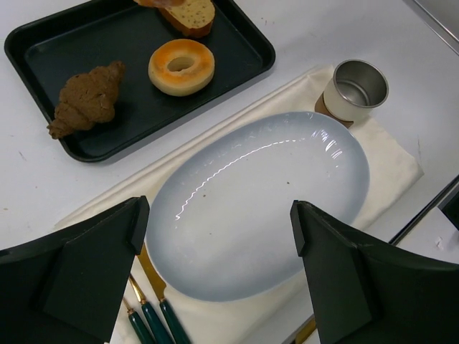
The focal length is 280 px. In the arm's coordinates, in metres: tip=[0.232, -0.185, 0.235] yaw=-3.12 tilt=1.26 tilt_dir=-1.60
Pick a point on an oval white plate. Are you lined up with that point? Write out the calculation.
Oval white plate: at (220, 243)
Where the gripper would land if it went straight down: (198, 250)
Gap right in the picture ≈ 0.027 m
Gap up in the picture ≈ 0.009 m
Picture right, in the arm's axes = (cos(yaw), sin(yaw)) = (cos(-3.12), sin(-3.12)) = (-1.000, -0.022)
Picture up, in the arm's axes = (-sin(yaw), cos(yaw)) = (0.022, -1.000)
Move = gap right × picture right + gap up × picture up = 0.027 × (-1.000, -0.022) + 0.009 × (0.022, -1.000) = (-0.027, -0.010) m
Goal = tip + move = (0.232, -0.185) + (-0.027, -0.010) = (0.205, -0.195) m
Distance to move = √((-0.027)² + (-0.010)²) = 0.029 m
Lined up (within 0.02 m)? 0.029 ≥ 0.02, so no
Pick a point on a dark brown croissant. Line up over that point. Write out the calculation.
Dark brown croissant: at (88, 96)
Where the gripper would land if it went straight down: (198, 250)
Gap right in the picture ≈ -0.144 m
Gap up in the picture ≈ 0.171 m
Picture right, in the arm's axes = (cos(yaw), sin(yaw)) = (cos(-3.12), sin(-3.12)) = (-1.000, -0.022)
Picture up, in the arm's axes = (-sin(yaw), cos(yaw)) = (0.022, -1.000)
Move = gap right × picture right + gap up × picture up = -0.144 × (-1.000, -0.022) + 0.171 × (0.022, -1.000) = (0.148, -0.168) m
Goal = tip + move = (0.232, -0.185) + (0.148, -0.168) = (0.380, -0.353) m
Distance to move = √(0.148² + (-0.168)²) = 0.224 m
Lined up to begin with (within 0.02 m)? 0.224 ≥ 0.02, so no
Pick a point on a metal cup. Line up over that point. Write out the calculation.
Metal cup: at (357, 89)
Where the gripper would land if it went straight down: (198, 250)
Gap right in the picture ≈ 0.222 m
Gap up in the picture ≈ 0.233 m
Picture right, in the arm's axes = (cos(yaw), sin(yaw)) = (cos(-3.12), sin(-3.12)) = (-1.000, -0.022)
Picture up, in the arm's axes = (-sin(yaw), cos(yaw)) = (0.022, -1.000)
Move = gap right × picture right + gap up × picture up = 0.222 × (-1.000, -0.022) + 0.233 × (0.022, -1.000) = (-0.217, -0.238) m
Goal = tip + move = (0.232, -0.185) + (-0.217, -0.238) = (0.015, -0.423) m
Distance to move = √((-0.217)² + (-0.238)²) = 0.322 m
Lined up to begin with (within 0.02 m)? 0.322 ≥ 0.02, so no
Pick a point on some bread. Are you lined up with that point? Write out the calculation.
Bread: at (191, 18)
Where the gripper would land if it went straight down: (198, 250)
Gap right in the picture ≈ -0.029 m
Gap up in the picture ≈ 0.351 m
Picture right, in the arm's axes = (cos(yaw), sin(yaw)) = (cos(-3.12), sin(-3.12)) = (-1.000, -0.022)
Picture up, in the arm's axes = (-sin(yaw), cos(yaw)) = (0.022, -1.000)
Move = gap right × picture right + gap up × picture up = -0.029 × (-1.000, -0.022) + 0.351 × (0.022, -1.000) = (0.037, -0.350) m
Goal = tip + move = (0.232, -0.185) + (0.037, -0.350) = (0.269, -0.535) m
Distance to move = √(0.037² + (-0.350)²) = 0.352 m
Lined up (within 0.02 m)? 0.352 ≥ 0.02, so no
